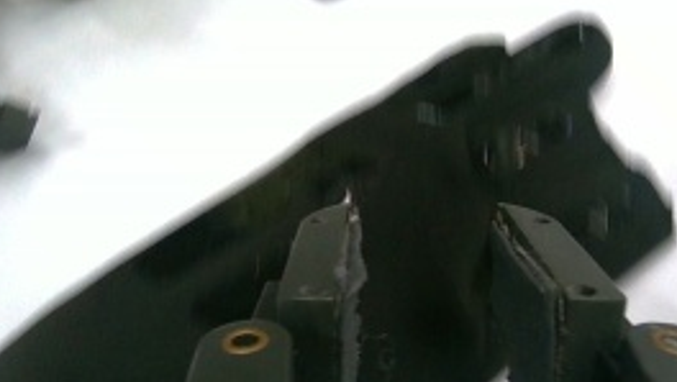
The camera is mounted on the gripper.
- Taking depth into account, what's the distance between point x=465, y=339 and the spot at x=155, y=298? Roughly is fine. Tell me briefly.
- approx 4 in
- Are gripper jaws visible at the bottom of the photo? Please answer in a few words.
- Yes, they are visible.
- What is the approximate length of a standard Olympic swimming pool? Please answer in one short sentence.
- A standard Olympic swimming pool is 50 metres long.
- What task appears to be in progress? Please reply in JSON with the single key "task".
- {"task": "positioning a gripper over or near a large dark object, possibly to grasp it"}
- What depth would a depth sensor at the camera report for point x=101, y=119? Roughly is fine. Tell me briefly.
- About 9 in.
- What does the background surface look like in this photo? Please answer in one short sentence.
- The background is a bright, white surface.
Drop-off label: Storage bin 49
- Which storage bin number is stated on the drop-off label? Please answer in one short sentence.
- The label states storage bin number 49.
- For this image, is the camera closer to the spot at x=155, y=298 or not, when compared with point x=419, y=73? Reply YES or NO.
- YES
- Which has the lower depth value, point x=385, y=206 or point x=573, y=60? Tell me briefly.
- Looks like point x=385, y=206.
